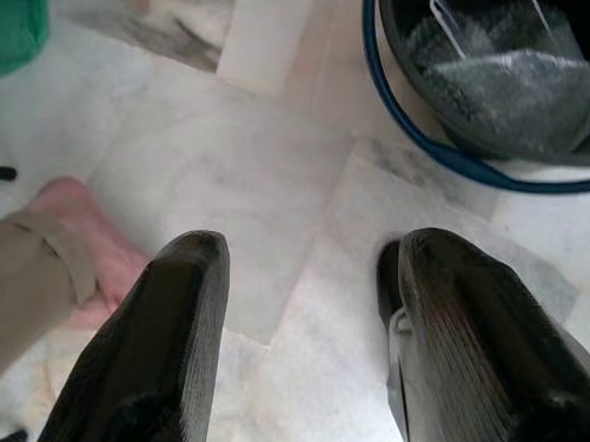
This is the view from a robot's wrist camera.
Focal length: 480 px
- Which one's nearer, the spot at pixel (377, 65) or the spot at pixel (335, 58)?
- the spot at pixel (377, 65)
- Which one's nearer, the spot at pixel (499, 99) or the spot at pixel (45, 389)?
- the spot at pixel (499, 99)
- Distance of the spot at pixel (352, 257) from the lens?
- approx. 63.7 centimetres
